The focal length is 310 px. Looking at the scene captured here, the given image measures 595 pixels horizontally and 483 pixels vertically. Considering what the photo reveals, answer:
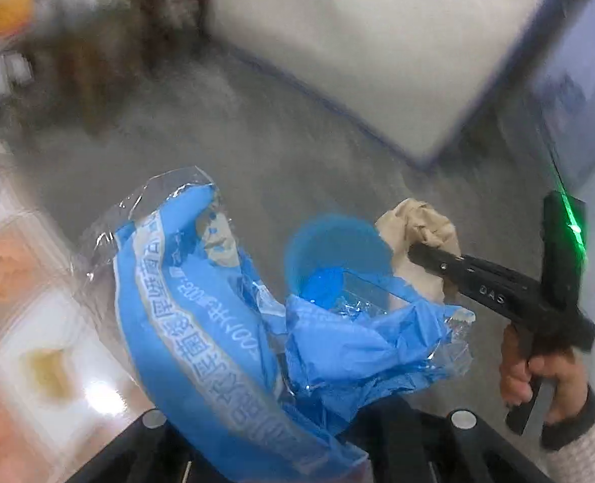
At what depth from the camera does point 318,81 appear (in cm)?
118.6

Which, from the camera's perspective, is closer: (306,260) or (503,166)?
(306,260)

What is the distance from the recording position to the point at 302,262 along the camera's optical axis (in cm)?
59.8

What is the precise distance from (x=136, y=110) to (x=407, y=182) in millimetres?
1038

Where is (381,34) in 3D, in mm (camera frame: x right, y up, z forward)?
(295, 764, 919)

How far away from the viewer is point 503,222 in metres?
1.166

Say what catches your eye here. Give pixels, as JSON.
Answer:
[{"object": "tiled table", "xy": [31, 340]}]

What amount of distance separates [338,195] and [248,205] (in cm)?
28.7

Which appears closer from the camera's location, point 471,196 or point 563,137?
point 471,196

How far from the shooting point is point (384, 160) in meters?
1.118

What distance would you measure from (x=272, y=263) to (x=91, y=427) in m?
0.643

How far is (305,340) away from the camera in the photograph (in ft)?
0.261

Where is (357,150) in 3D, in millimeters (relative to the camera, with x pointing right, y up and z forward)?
(222, 343, 1111)

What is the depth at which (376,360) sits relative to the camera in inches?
2.97

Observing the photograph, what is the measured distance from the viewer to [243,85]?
1.166 meters

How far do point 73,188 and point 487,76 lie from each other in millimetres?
1357

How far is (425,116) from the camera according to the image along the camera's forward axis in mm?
1021

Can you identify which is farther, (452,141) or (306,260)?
(452,141)
